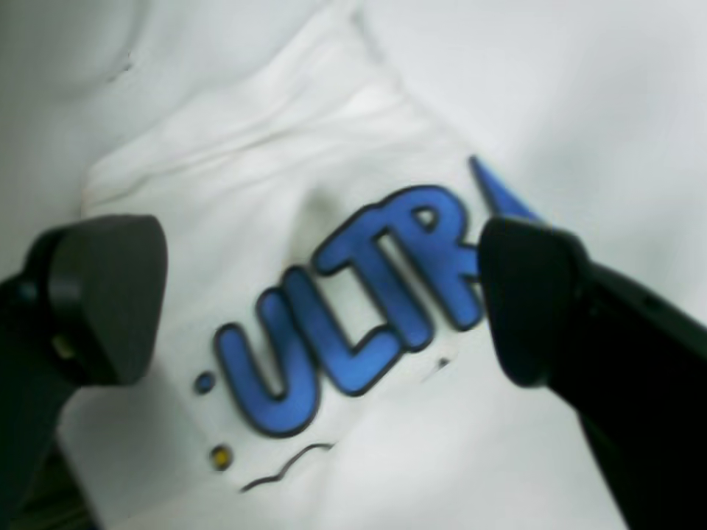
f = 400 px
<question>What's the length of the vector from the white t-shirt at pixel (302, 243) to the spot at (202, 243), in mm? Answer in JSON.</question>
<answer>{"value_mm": 67}</answer>
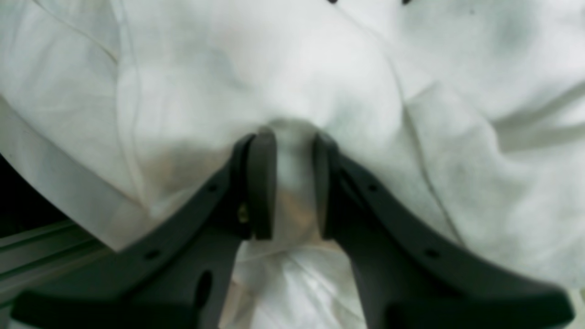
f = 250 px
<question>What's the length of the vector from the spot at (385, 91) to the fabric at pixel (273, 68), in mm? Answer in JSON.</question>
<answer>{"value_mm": 51}</answer>
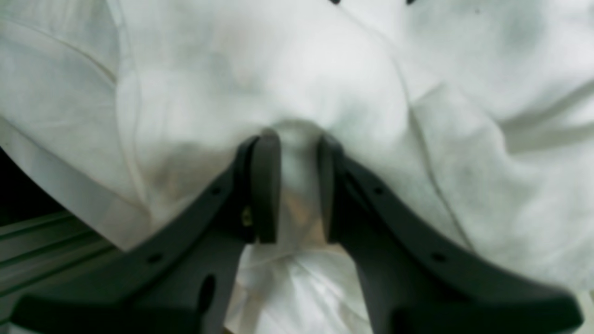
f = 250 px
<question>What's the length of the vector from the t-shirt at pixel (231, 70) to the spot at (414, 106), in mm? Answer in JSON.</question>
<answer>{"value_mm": 84}</answer>
